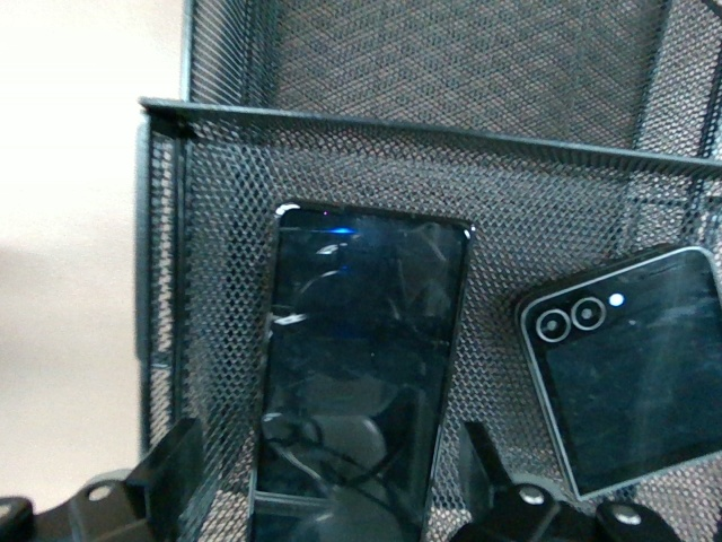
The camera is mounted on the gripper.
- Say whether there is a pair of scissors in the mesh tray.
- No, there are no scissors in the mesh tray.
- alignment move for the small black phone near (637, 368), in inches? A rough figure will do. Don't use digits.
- right: four inches / up: one inch
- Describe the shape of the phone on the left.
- It is a long, flat rectangle with slightly rounded corners.
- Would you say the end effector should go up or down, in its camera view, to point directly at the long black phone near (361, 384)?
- up
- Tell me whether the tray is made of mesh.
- Yes, it's mesh.
